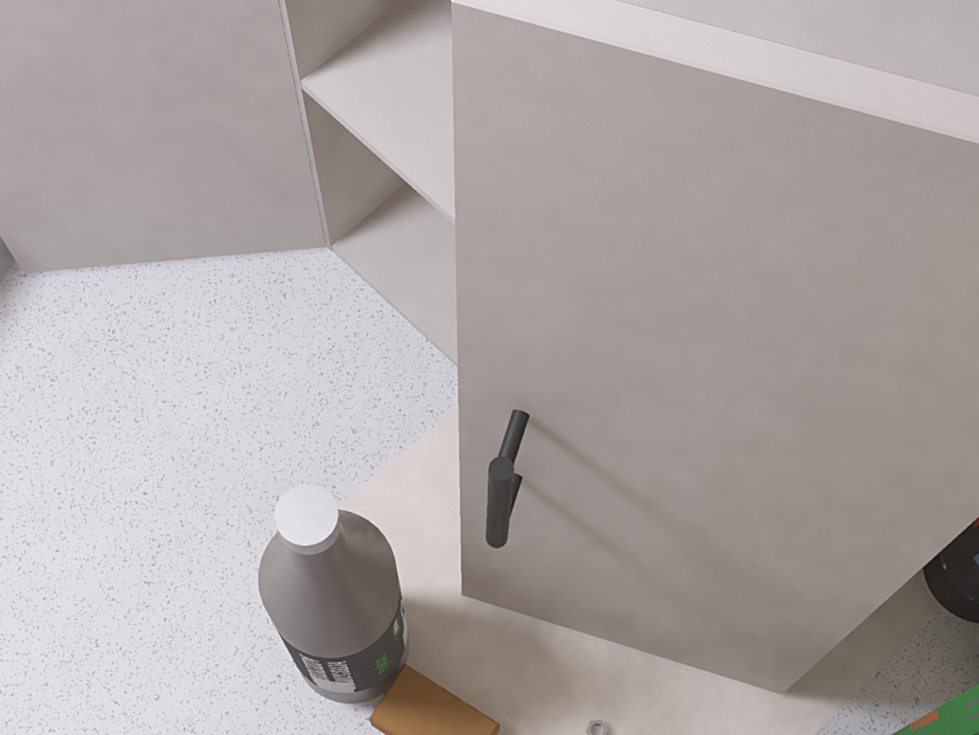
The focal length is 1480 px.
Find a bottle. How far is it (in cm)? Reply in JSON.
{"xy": [334, 596], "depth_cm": 77.0}
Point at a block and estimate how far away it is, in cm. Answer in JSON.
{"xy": [426, 709], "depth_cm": 93.8}
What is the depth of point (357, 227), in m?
1.09
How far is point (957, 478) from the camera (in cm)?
56.9
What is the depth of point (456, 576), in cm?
100.2
